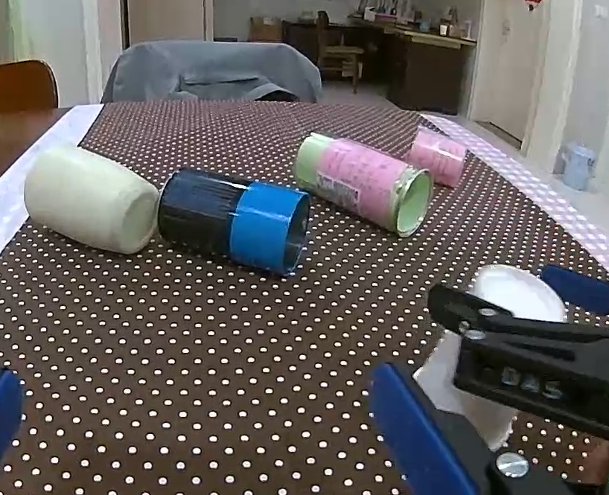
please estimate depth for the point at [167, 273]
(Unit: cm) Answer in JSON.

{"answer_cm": 34.0}

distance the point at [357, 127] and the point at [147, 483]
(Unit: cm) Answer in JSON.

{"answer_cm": 65.1}

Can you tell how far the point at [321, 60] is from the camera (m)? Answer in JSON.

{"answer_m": 4.371}

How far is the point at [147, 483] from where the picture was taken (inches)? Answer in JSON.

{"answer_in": 7.5}

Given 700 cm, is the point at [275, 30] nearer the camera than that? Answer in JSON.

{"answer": true}

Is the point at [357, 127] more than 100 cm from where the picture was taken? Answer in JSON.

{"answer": false}

